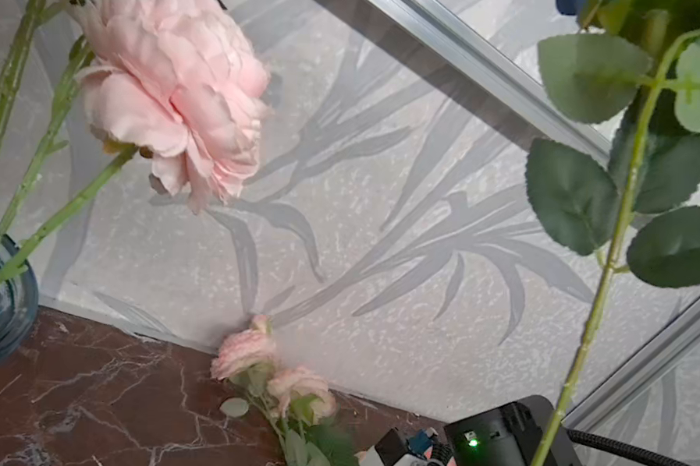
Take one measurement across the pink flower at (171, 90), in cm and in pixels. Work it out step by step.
True span: about 5.6 cm
Opposite edges: (110, 139), (244, 34)
Span in pixels = sqrt((244 - 110)^2 + (139 - 34)^2) = 170 px
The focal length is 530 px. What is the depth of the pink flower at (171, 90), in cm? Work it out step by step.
Depth = focal length * true span / span in pixels = 530 * 5.6 / 170 = 17.5 cm
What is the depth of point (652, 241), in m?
0.183
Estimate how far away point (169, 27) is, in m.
0.169
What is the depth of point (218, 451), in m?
0.504
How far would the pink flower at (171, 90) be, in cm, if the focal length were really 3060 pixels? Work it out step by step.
Depth = focal length * true span / span in pixels = 3060 * 5.6 / 170 = 100.8 cm
